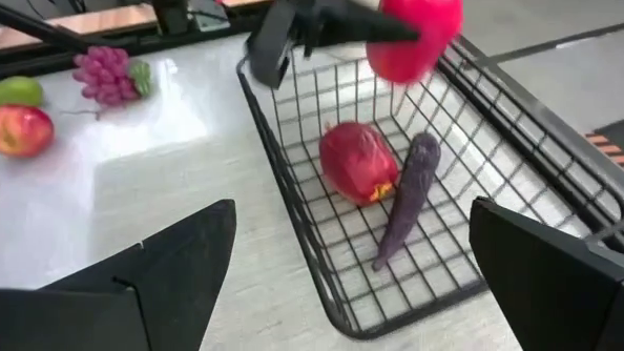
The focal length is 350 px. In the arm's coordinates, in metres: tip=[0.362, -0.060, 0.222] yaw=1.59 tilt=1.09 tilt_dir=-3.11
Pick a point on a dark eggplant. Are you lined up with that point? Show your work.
Dark eggplant: pixel (409, 191)
Spot straight below the gripper: (353, 321)
Gap right in the picture ≈ 0.066 m
Gap up in the picture ≈ 0.151 m
Picture right, in the arm's axes = (cos(yaw), sin(yaw)) = (cos(1.59), sin(1.59)) = (-0.019, 1.000)
Picture up, in the arm's axes = (-sin(yaw), cos(yaw)) = (-1.000, -0.019)
Move = gap right × picture right + gap up × picture up = 0.066 × (-0.019, 1.000) + 0.151 × (-1.000, -0.019) = (-0.152, 0.063) m
New position = tip + move = (0.362, -0.060) + (-0.152, 0.063) = (0.210, 0.003) m
Length of the move = √((-0.152)² + 0.063²) = 0.165 m
Lined up (within 0.02 m)? 0.165 ≥ 0.02, so no
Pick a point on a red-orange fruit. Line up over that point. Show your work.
Red-orange fruit: pixel (354, 162)
Spot straight below the gripper: (353, 321)
Gap right in the picture ≈ 0.011 m
Gap up in the picture ≈ 0.165 m
Picture right, in the arm's axes = (cos(yaw), sin(yaw)) = (cos(1.59), sin(1.59)) = (-0.019, 1.000)
Picture up, in the arm's axes = (-sin(yaw), cos(yaw)) = (-1.000, -0.019)
Move = gap right × picture right + gap up × picture up = 0.011 × (-0.019, 1.000) + 0.165 × (-1.000, -0.019) = (-0.165, 0.008) m
New position = tip + move = (0.362, -0.060) + (-0.165, 0.008) = (0.197, -0.052) m
Length of the move = √((-0.165)² + 0.008²) = 0.165 m
Lined up to begin with (within 0.02 m)? 0.165 ≥ 0.02, so no
